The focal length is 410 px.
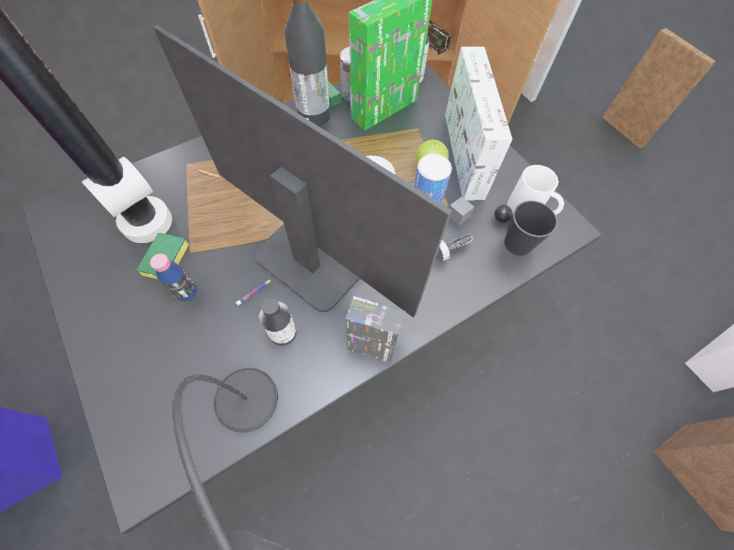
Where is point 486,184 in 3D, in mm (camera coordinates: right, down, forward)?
(273, -206, 931)

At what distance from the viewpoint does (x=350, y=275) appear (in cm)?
86.9

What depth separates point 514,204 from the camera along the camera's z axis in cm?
94.2

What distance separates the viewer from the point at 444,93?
1.150 m

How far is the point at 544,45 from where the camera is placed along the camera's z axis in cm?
204.7

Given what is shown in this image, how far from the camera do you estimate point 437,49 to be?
1942mm

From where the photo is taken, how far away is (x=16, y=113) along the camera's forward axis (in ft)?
7.115

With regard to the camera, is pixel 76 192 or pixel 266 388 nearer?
pixel 266 388

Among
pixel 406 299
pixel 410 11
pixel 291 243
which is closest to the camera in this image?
pixel 406 299

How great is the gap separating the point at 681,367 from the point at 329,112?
165.2 cm

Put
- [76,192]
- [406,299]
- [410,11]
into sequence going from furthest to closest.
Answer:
[76,192], [410,11], [406,299]

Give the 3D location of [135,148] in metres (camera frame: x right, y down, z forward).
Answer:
(-1.177, -0.641, 2.073)

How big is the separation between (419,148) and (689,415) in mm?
1476

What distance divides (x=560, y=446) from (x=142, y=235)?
1.500 meters

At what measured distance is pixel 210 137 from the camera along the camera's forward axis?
0.768 m

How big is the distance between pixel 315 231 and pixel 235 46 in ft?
4.147

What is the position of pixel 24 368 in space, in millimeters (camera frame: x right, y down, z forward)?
(-1312, 357, 1562)

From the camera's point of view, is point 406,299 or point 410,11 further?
point 410,11

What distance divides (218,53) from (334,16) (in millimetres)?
795

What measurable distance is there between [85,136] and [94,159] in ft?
0.138

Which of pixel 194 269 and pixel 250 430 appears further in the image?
pixel 194 269

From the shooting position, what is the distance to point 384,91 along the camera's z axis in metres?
1.015

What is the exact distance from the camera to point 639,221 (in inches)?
76.11
